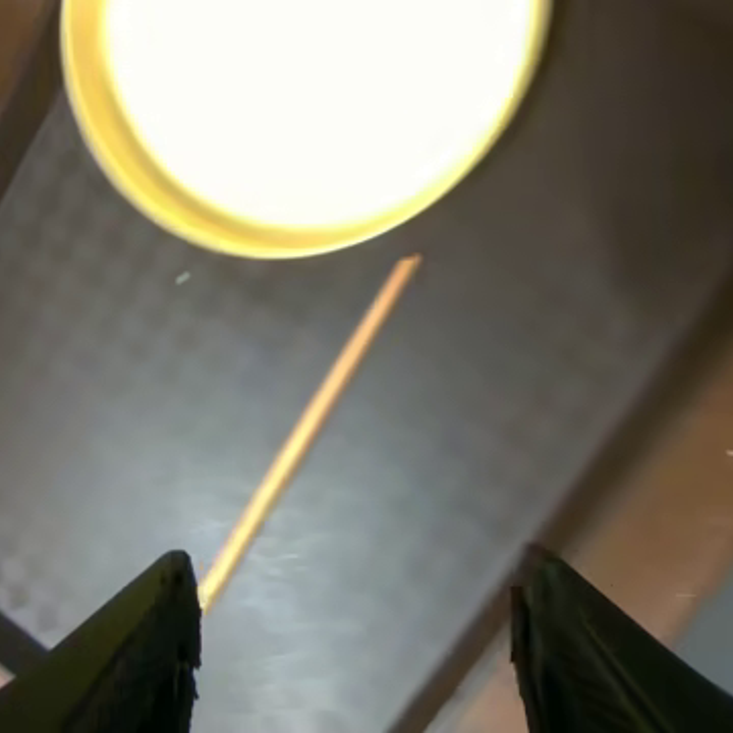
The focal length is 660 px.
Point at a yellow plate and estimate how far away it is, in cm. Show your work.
Position in the image: (202, 165)
Edge pixels: (80, 129), (501, 129)
Apparent span = 501 - 80 = 421 px
True span ≈ 16.7 cm
Distance = focal length * true span / apparent span = 660 * 16.7 / 421 = 26.2 cm
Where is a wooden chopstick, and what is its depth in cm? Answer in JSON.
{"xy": [294, 450], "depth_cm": 27.8}
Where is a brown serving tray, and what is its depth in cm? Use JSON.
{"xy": [102, 359], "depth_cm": 29.3}
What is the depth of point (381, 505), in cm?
27.2
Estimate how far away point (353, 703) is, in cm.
28.1
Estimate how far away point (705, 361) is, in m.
0.24
